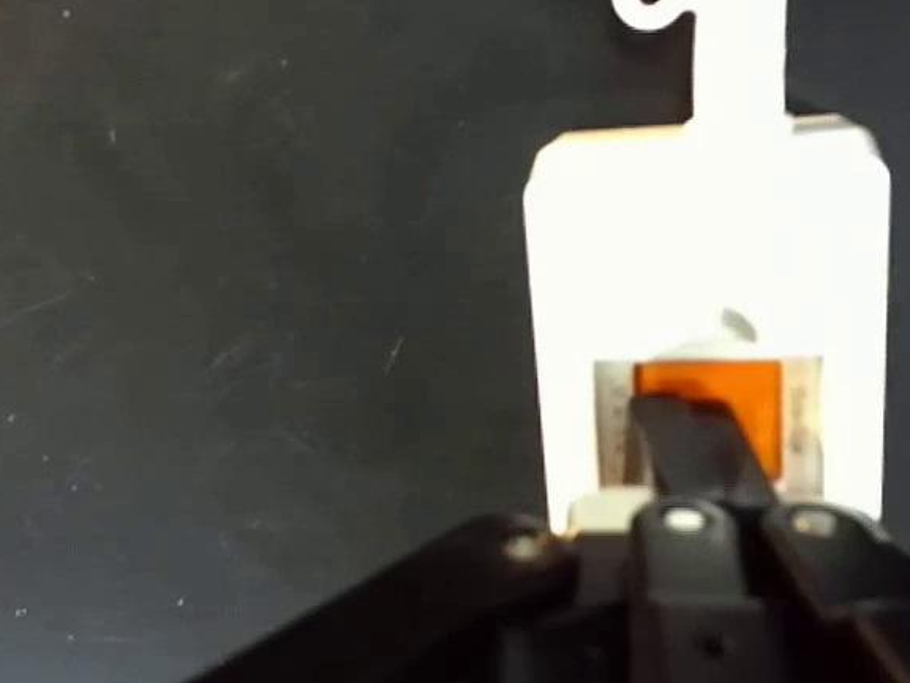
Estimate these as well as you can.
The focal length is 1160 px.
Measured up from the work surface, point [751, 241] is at 3.0 centimetres.
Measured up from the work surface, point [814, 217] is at 2.9 centimetres.
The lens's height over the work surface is 19.9 centimetres.
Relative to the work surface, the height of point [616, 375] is 3.3 centimetres.
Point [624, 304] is 3.2 centimetres above the work surface.
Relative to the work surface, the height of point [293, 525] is 0.0 centimetres.
